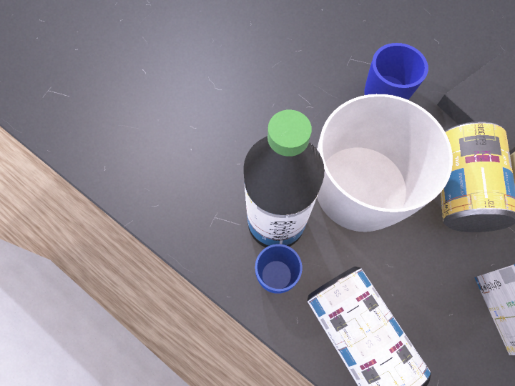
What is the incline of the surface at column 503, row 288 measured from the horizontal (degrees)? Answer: 90 deg
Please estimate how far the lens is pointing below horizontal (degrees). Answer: 69 deg
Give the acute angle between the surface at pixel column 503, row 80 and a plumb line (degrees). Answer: 90 deg
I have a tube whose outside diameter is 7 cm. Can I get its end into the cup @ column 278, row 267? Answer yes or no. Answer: No
